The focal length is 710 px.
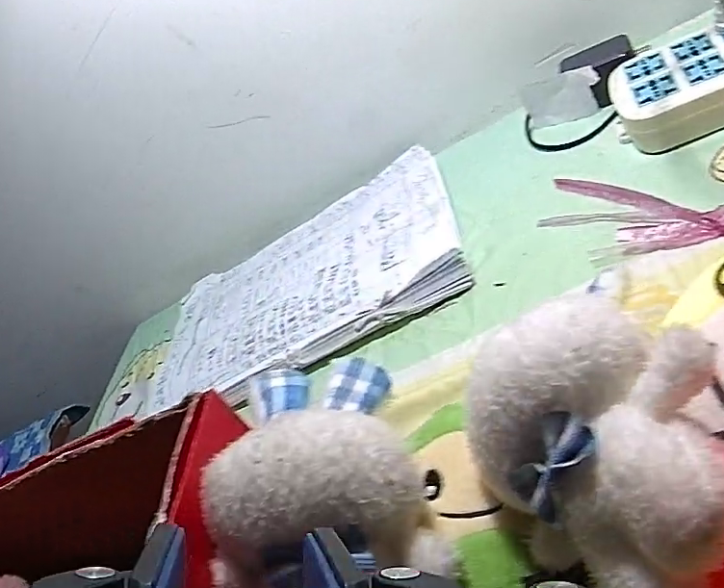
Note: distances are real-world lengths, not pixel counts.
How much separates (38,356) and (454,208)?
1.847 feet

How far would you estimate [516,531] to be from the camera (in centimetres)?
24.9

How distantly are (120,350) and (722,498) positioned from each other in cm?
75.2

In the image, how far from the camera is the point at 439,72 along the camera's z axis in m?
0.61

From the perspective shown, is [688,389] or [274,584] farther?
[274,584]

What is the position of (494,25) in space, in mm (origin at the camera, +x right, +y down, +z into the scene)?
(120, -232, 586)

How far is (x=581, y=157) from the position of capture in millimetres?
516

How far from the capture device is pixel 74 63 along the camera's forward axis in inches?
24.25

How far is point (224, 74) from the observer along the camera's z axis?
2.047 ft

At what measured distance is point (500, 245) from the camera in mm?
495

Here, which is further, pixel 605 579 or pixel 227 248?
pixel 227 248

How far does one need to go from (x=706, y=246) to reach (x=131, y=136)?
519 millimetres

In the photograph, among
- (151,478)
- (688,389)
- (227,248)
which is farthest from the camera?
(227,248)

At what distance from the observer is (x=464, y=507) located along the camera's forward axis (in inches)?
10.24

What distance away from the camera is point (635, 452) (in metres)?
0.20

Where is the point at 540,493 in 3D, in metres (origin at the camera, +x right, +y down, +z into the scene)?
(0.060, 0.064, 0.227)

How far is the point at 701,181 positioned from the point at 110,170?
1.761 feet

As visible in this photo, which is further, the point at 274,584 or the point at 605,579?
the point at 274,584

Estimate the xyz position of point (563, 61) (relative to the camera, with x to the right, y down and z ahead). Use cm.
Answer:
(18.1, -20.5, 59.3)

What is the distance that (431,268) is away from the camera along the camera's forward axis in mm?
483

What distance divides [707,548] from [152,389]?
0.50 metres

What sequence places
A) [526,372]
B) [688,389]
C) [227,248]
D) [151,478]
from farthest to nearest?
[227,248] > [151,478] > [526,372] > [688,389]

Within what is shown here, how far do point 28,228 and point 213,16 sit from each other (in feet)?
1.05
